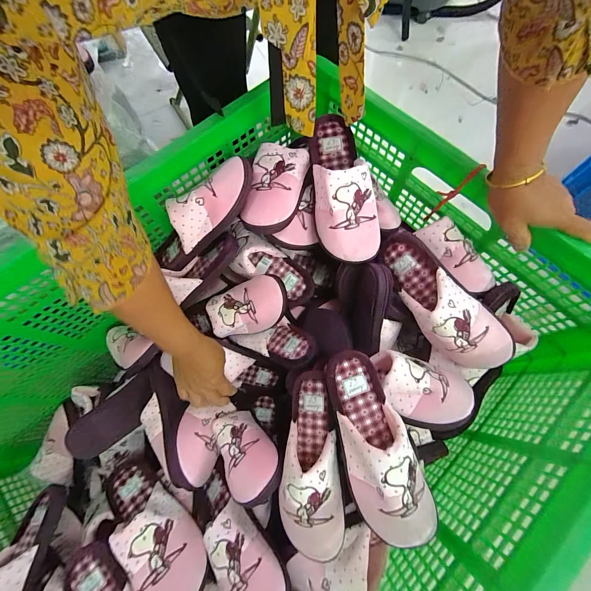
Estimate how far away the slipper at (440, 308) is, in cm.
45.6
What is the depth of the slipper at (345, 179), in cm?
46.4
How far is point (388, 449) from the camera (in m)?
0.338
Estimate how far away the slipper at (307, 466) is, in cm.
41.2
